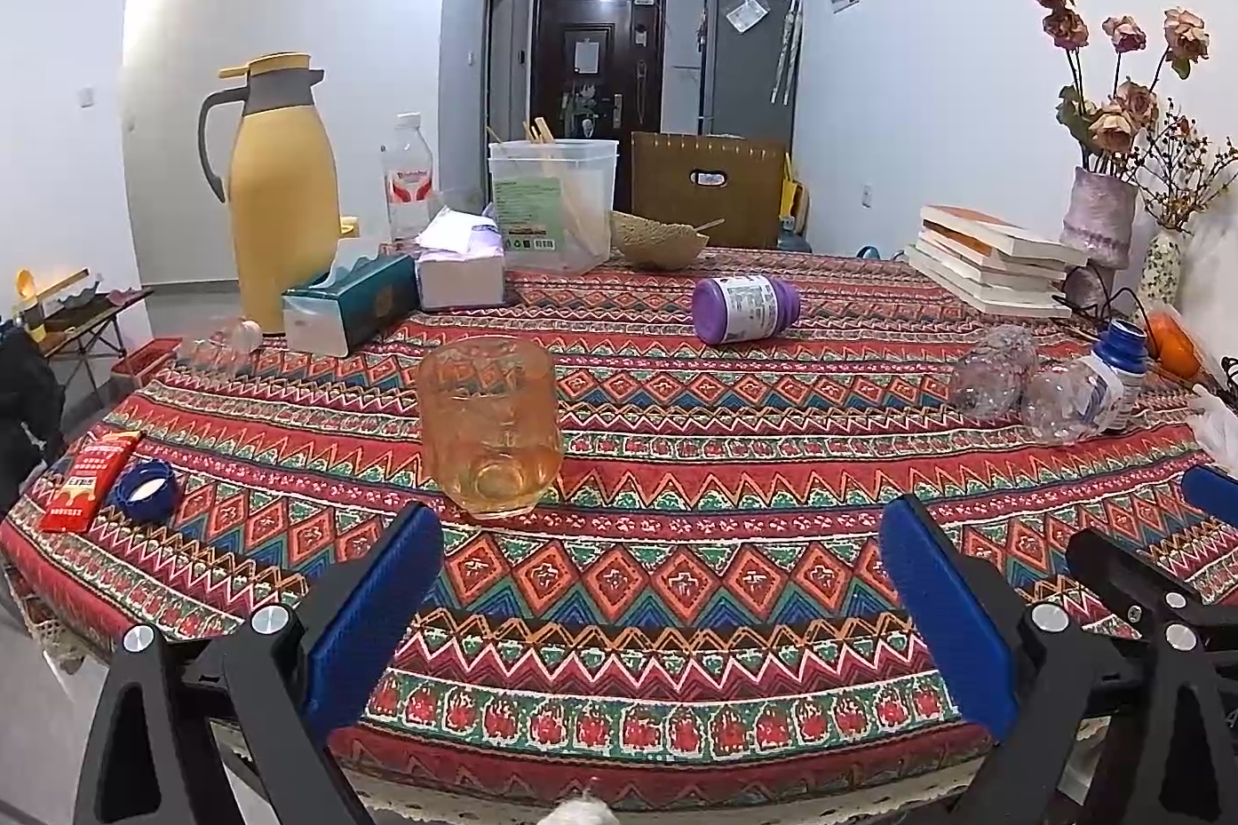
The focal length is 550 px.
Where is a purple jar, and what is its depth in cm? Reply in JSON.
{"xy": [735, 309], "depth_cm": 49.7}
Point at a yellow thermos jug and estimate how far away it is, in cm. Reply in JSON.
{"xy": [281, 180], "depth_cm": 45.1}
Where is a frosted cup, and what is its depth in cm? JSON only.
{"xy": [488, 389], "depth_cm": 28.3}
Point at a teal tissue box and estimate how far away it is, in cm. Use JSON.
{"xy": [345, 309], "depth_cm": 45.3}
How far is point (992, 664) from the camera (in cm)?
6.3
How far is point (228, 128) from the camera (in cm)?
234.0
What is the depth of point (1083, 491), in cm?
31.0
